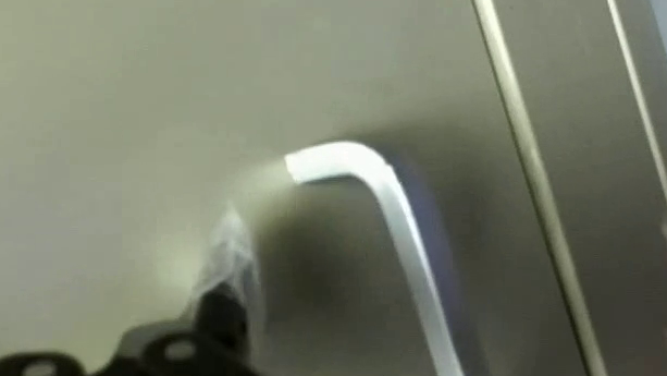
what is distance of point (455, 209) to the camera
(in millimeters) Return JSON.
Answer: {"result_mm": 240}
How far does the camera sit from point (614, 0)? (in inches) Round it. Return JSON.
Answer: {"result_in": 13}
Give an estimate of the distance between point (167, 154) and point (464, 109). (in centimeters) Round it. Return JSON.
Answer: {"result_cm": 11}
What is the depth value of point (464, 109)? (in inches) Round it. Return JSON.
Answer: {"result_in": 10}
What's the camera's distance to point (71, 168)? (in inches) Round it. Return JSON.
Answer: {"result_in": 6}
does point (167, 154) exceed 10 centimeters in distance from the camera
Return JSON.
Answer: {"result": true}
